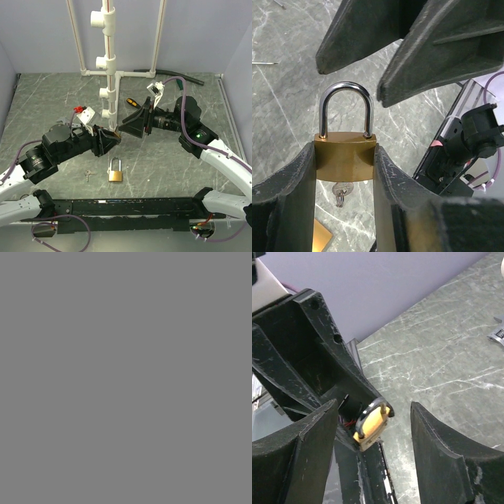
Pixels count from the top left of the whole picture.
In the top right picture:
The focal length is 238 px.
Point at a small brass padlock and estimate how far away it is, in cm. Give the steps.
Location: (345, 161)
Opposite edges: (319, 132), (371, 132)
Size in the image = 371 - 319 = 52 px
Real size ≈ 3.1 cm
Depth = focal length · real size / size in the image = 238 · 3.1 / 52 = 14.2 cm
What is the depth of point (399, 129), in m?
0.54
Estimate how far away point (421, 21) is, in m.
0.10
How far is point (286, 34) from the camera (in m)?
0.57
